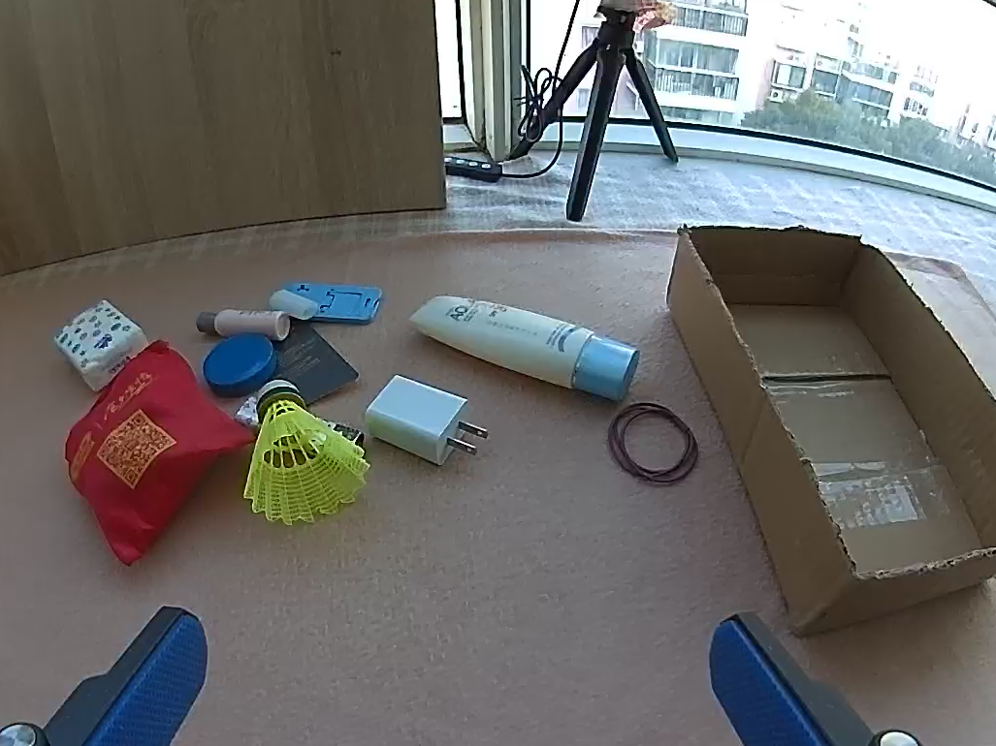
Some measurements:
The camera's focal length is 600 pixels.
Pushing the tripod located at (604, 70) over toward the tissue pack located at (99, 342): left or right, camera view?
left
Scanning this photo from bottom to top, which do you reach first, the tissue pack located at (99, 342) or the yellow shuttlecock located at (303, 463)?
the yellow shuttlecock
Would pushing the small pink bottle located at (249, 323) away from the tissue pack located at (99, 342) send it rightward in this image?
yes
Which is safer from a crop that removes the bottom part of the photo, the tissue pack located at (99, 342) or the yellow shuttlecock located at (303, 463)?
the tissue pack
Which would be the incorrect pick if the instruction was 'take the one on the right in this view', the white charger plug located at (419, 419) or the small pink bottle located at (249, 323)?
the small pink bottle
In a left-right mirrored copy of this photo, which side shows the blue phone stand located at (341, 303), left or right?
right
